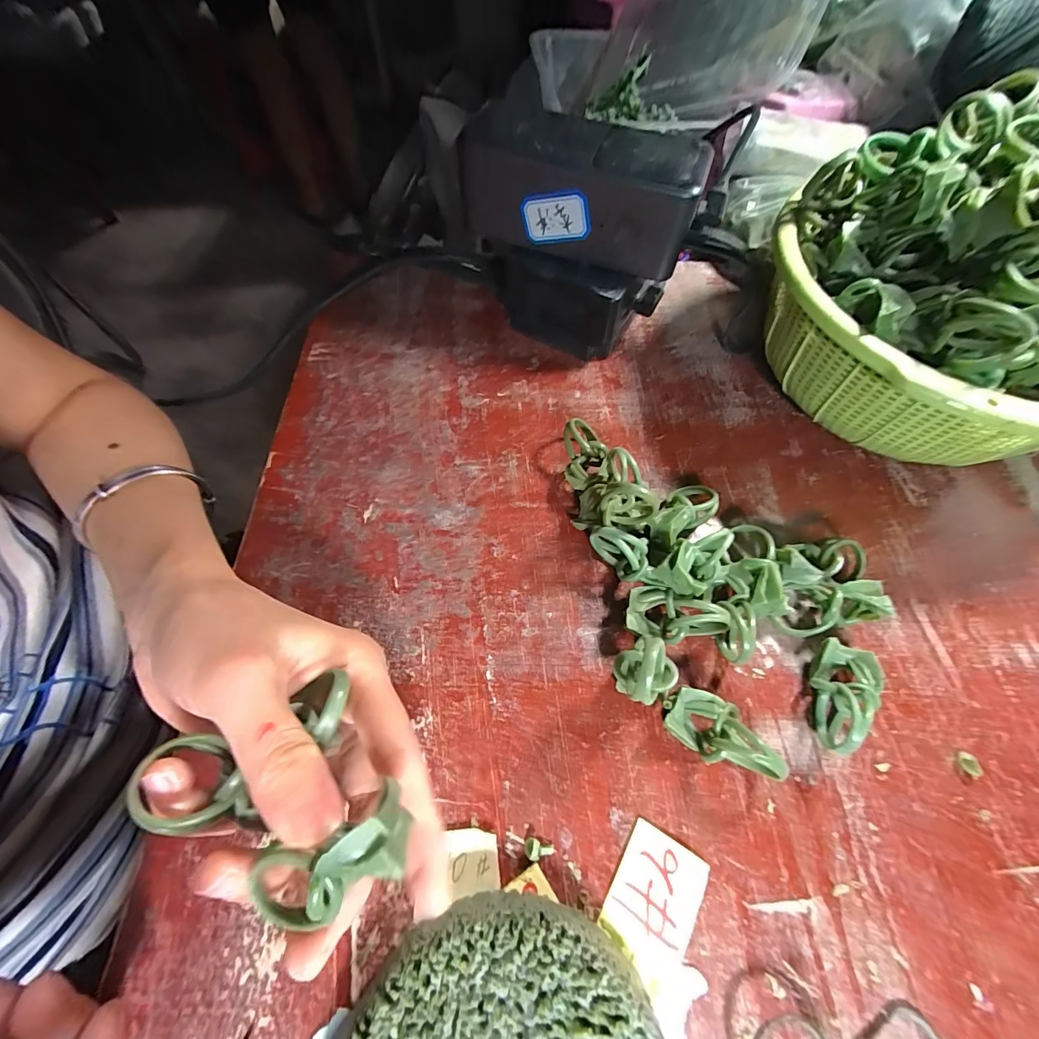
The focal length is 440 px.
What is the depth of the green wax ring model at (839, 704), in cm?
19.0
